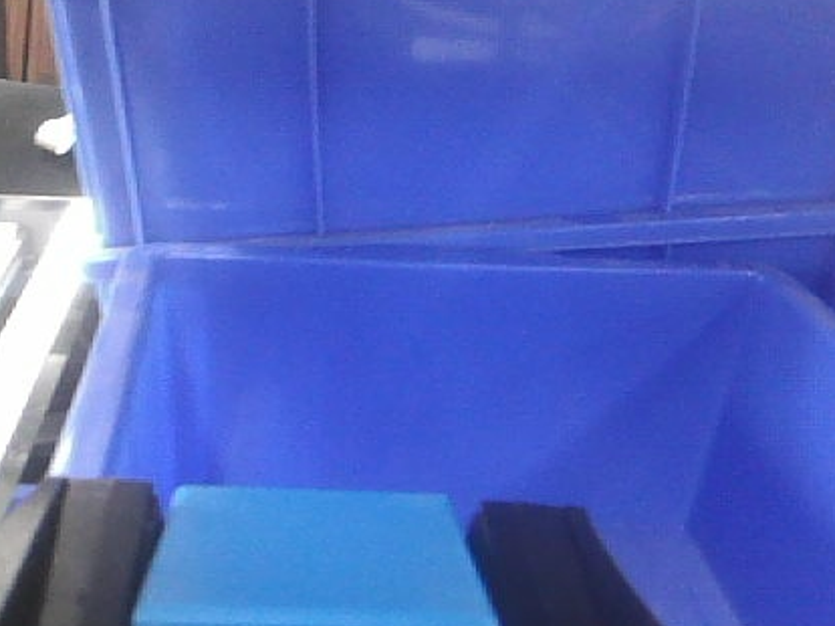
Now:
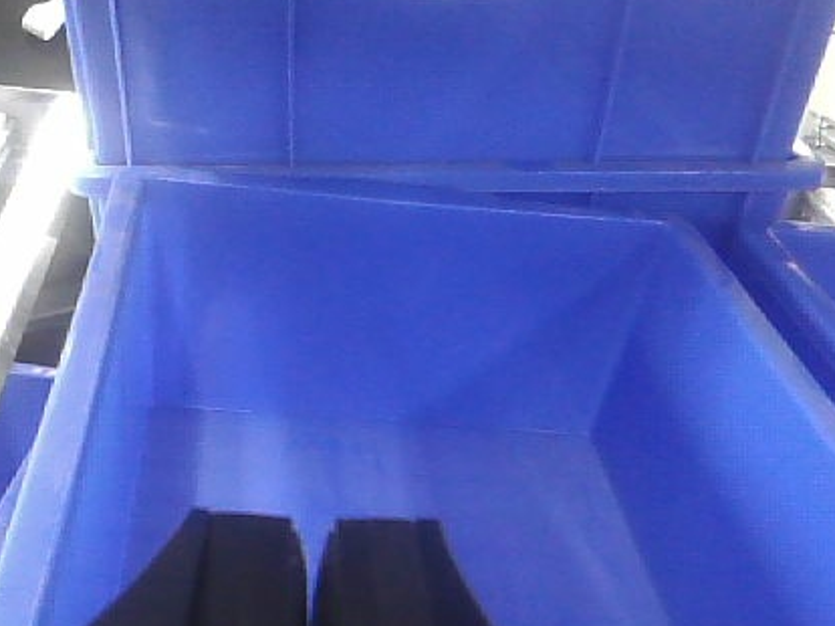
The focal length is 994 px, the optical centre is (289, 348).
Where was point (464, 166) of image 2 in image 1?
[518, 224]
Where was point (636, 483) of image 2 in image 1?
[755, 582]
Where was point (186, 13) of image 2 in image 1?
[196, 70]
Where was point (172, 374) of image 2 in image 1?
[198, 481]
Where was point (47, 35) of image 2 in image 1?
[61, 149]
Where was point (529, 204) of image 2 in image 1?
[596, 262]
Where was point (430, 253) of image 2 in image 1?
[486, 324]
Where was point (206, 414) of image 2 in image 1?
hidden
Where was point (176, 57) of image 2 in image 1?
[187, 121]
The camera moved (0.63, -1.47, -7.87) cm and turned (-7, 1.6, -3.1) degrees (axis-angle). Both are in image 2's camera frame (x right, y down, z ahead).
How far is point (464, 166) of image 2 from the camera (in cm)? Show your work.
Match in image 1: (518, 224)
Lens distortion: small
Corrected for the turn = (518, 224) rotated by (7, -1.6, 3.1) degrees = (503, 112)
Disparity in y = 112 - 166 = -54 px
Pixels from centre = 112 - 348 = -236 px
Depth = (focal length × move down - pixels from centre × move ahead) / disparity = (994 × (-1.47) - (-236) × (-7.87)) / (-54) = (-1461.18 - 1857.32) / (-54) = -3318.5 / (-54) = 61.5 cm
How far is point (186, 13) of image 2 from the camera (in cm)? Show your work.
Match in image 1: (196, 70)
Lens distortion: small
Corrected for the turn = (196, 70) rotated by (7, -1.6, 3.1) degrees = (182, -73)
Disparity in y = -73 - 13 = -86 px
Pixels from centre = -73 - 348 = -421 px
Depth = (focal length × move down - pixels from centre × move ahead) / disparity = (994 × (-1.47) - (-421) × (-7.87)) / (-86) = (-1461.18 - 3313.27) / (-86) = -4774.45 / (-86) = 55.5 cm
